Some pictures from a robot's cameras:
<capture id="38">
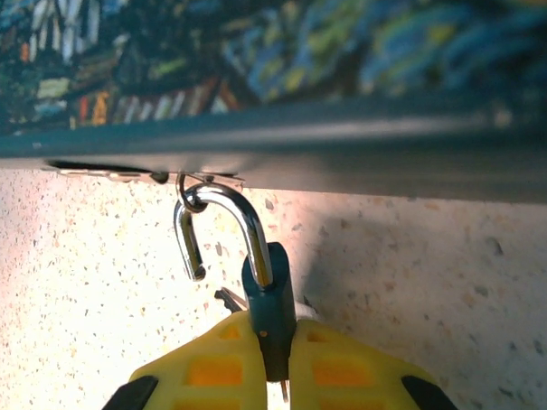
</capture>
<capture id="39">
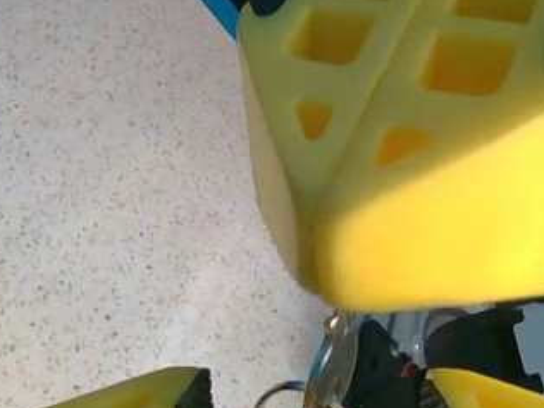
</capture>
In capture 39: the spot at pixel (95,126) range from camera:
18 in.
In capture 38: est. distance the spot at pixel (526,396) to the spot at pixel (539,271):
1 in.
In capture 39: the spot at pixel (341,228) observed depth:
3 in.
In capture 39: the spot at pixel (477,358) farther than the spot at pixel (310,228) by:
14 in.
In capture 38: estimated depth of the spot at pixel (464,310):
3 in.
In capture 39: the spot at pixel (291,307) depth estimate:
21 in.
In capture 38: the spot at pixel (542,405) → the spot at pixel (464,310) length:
1 in.
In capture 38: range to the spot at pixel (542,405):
3 in.
